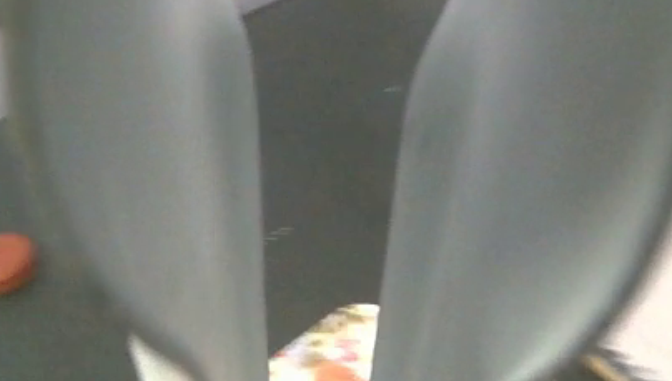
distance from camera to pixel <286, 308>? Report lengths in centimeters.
44.0 cm.

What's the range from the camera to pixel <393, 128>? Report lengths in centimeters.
57.4 cm.

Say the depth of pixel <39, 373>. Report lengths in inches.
16.0 in.

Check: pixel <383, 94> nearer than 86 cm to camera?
Yes.

